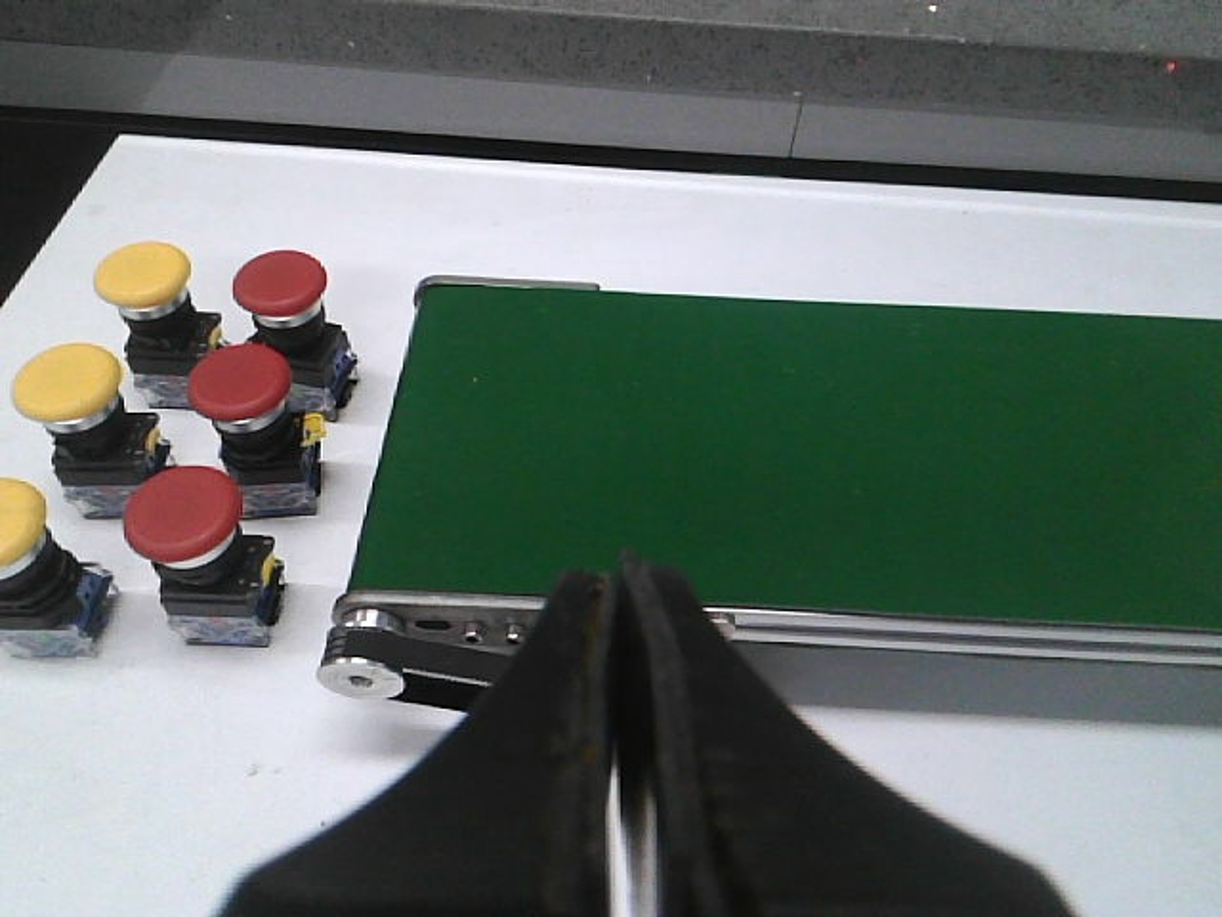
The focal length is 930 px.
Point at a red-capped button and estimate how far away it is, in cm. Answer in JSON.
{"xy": [184, 511], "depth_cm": 31.8}
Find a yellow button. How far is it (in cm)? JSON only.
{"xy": [142, 276], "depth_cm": 39.0}
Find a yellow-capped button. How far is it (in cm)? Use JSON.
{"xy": [23, 507], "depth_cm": 31.8}
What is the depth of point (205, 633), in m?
0.358
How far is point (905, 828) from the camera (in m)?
0.064
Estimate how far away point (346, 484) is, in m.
0.418
